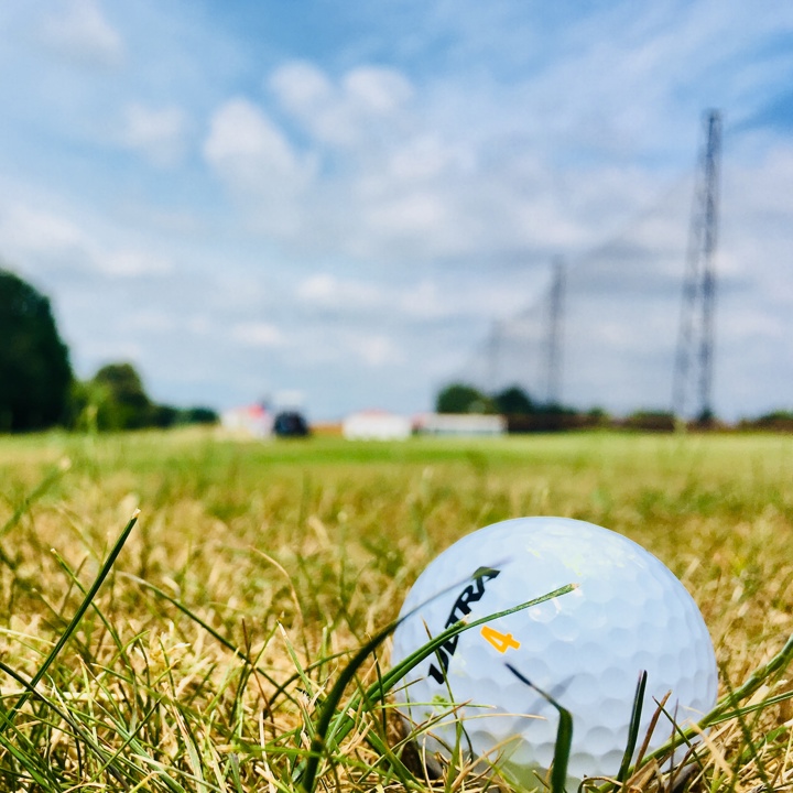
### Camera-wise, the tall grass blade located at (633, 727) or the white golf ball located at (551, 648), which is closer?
The tall grass blade is closer to the camera.

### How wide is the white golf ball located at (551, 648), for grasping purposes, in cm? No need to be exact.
That'd be about 4 cm.

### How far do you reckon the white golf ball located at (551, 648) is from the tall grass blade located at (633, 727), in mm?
I get 23 mm.

